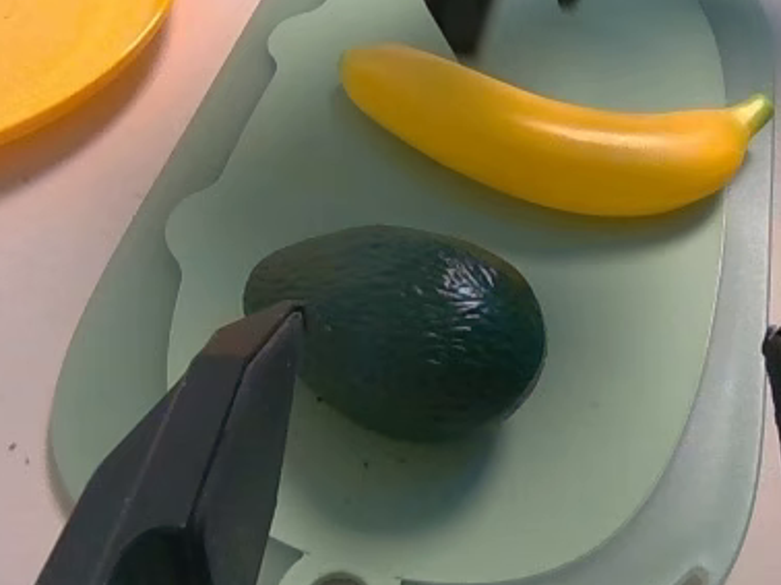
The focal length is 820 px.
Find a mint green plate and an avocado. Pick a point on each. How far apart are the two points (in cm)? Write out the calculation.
Mint green plate: pixel (492, 534), depth: about 23.6 cm
Avocado: pixel (422, 323), depth: about 20.8 cm
Gap in the image plane: about 6.4 cm
Depth gap = 23.6 - 20.8 = 2.8 cm
Distance = sqrt(gap in the image plane^2 + depth gap^2) = sqrt(6.4^2 + 2.8^2) = 7.0 cm
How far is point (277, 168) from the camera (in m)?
0.312
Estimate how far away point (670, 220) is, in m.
0.296
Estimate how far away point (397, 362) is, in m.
0.209
